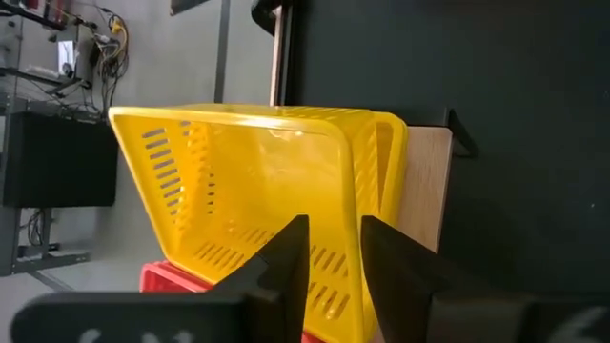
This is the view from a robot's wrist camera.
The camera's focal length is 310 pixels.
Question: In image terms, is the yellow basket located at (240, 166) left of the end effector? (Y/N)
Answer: Y

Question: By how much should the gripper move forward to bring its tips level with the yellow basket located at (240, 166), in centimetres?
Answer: That'd be 13.3 centimetres.

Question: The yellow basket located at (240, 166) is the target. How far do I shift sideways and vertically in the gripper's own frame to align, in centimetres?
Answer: Move 6.3 centimetres left and 2.1 centimetres down.

